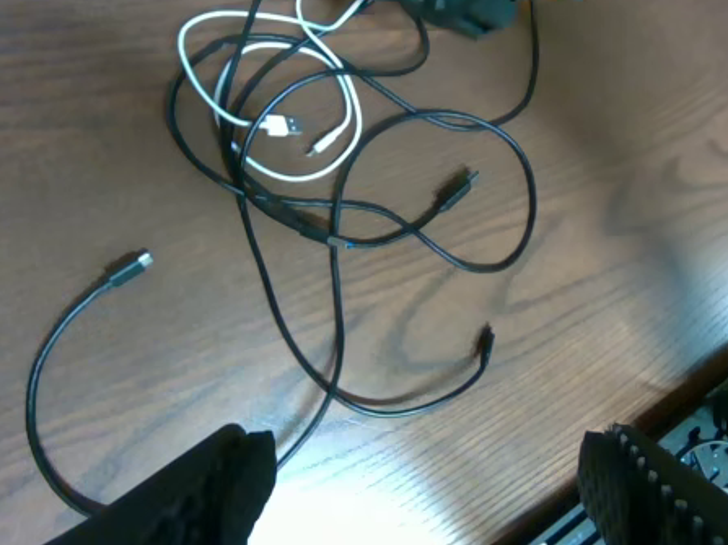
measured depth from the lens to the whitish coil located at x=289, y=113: 15.6 inches
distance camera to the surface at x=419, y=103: 16.7 inches
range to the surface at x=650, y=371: 17.6 inches
